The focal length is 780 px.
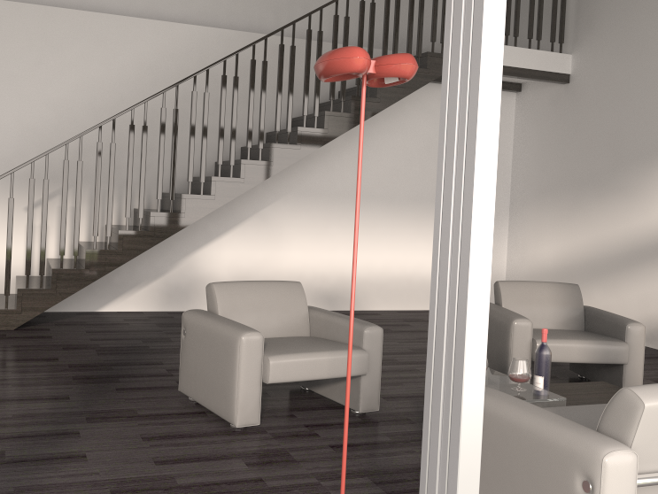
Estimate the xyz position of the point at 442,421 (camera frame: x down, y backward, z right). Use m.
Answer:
(0.38, -1.75, 0.25)

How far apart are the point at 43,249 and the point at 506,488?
16.5ft

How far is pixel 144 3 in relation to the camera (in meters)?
8.83

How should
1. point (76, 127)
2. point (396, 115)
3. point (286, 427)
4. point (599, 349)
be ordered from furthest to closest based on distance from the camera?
point (396, 115) → point (76, 127) → point (599, 349) → point (286, 427)

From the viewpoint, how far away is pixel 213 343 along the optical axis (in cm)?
439

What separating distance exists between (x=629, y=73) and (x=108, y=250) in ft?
17.6

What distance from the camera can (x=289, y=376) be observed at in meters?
4.24

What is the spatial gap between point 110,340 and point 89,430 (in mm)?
2476

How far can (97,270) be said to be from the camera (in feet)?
22.8

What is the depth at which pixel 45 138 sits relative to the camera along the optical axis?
24.9 ft

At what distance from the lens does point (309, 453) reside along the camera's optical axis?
3924 mm

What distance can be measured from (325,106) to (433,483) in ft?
22.6

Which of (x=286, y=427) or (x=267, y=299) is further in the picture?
(x=267, y=299)

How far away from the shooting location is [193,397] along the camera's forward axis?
4.64 metres

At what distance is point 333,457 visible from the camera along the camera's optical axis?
3890 mm

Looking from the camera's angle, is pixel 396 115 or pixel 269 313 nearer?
pixel 269 313

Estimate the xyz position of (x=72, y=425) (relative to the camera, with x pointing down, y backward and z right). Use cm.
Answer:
(94, -415, -135)

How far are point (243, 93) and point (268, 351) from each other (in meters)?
4.64

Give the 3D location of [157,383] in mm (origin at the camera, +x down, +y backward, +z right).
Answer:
(890, -5136, -1121)

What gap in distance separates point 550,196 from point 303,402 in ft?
16.9

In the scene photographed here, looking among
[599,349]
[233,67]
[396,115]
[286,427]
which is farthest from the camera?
[396,115]

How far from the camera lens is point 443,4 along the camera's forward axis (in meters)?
8.07

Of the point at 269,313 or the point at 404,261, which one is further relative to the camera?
the point at 404,261
